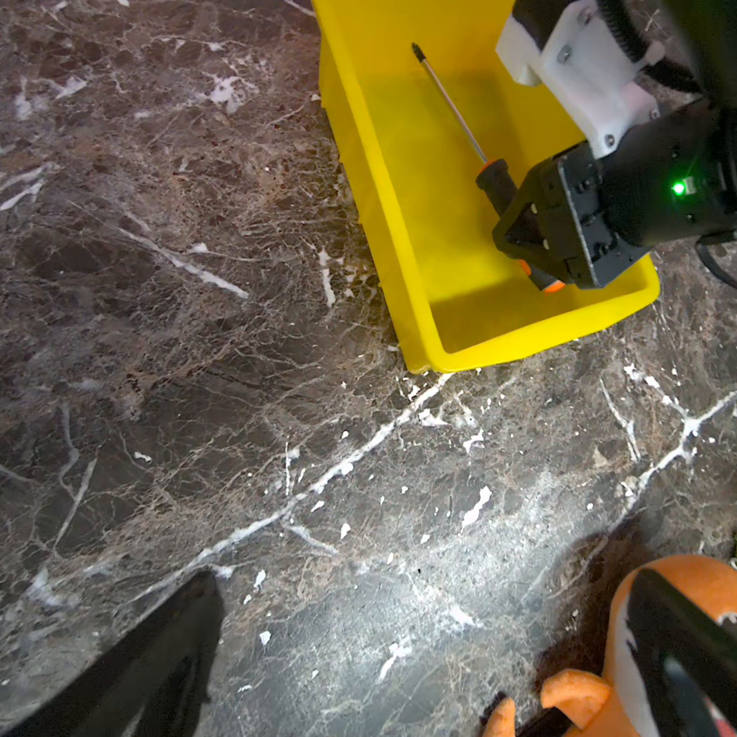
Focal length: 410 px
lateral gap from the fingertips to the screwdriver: 5.1 centimeters to the right
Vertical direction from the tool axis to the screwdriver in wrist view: up
